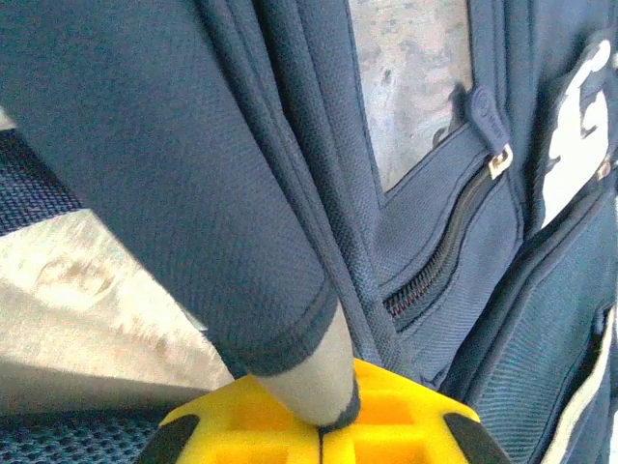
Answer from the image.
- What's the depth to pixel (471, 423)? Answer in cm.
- About 6.0 centimetres from the camera.
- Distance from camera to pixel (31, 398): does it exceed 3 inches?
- yes
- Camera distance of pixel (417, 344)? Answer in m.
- It's roughly 0.158 metres from the lens.
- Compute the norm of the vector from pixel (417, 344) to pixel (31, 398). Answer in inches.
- 5.5 inches
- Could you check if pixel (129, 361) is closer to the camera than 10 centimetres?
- no
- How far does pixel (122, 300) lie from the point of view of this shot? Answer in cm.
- Pixel (122, 300) sits about 13.4 centimetres away.
